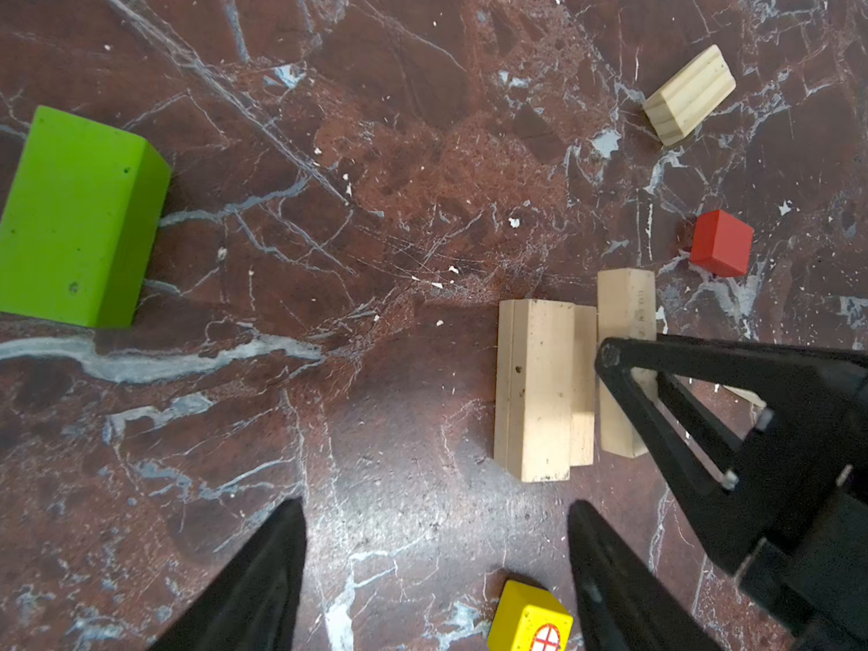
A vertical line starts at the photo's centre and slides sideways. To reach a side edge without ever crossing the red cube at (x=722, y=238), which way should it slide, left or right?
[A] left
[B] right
[A]
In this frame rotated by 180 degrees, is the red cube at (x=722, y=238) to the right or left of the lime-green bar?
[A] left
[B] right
[A]
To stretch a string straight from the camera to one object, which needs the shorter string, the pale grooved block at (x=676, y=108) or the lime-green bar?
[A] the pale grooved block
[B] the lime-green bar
[B]
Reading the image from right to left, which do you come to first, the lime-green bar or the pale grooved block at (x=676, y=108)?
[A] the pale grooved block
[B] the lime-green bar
[A]
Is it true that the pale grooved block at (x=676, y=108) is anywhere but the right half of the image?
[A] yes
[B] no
[B]
